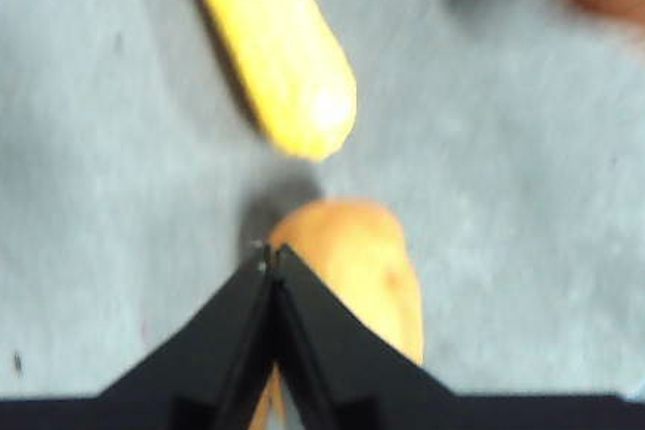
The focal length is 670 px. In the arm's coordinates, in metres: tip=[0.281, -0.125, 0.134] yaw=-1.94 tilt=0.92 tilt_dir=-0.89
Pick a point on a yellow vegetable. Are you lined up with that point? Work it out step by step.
Yellow vegetable: at (264, 8)
Spot straight below the gripper: (79, 332)
Gap right in the picture ≈ 0.048 m
Gap up in the picture ≈ 0.124 m
Picture right, in the arm's axes = (cos(yaw), sin(yaw)) = (cos(-1.94), sin(-1.94)) = (-0.361, -0.933)
Picture up, in the arm's axes = (-sin(yaw), cos(yaw)) = (0.933, -0.361)
Move = gap right × picture right + gap up × picture up = 0.048 × (-0.361, -0.933) + 0.124 × (0.933, -0.361) = (0.098, -0.090) m
Goal = tip + move = (0.281, -0.125) + (0.098, -0.090) = (0.379, -0.215) m
Length of the move = √(0.098² + (-0.090)²) = 0.133 m
Lined up (within 0.02 m)? 0.133 ≥ 0.02, so no
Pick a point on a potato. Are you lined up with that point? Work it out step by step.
Potato: at (362, 279)
Spot straight below the gripper: (79, 332)
Gap right in the picture ≈ 0.080 m
Gap up in the picture ≈ 0.017 m
Picture right, in the arm's axes = (cos(yaw), sin(yaw)) = (cos(-1.94), sin(-1.94)) = (-0.361, -0.933)
Picture up, in the arm's axes = (-sin(yaw), cos(yaw)) = (0.933, -0.361)
Move = gap right × picture right + gap up × picture up = 0.080 × (-0.361, -0.933) + 0.017 × (0.933, -0.361) = (-0.013, -0.081) m
Goal = tip + move = (0.281, -0.125) + (-0.013, -0.081) = (0.268, -0.206) m
Length of the move = √((-0.013)² + (-0.081)²) = 0.082 m
Lined up (within 0.02 m)? 0.082 ≥ 0.02, so no
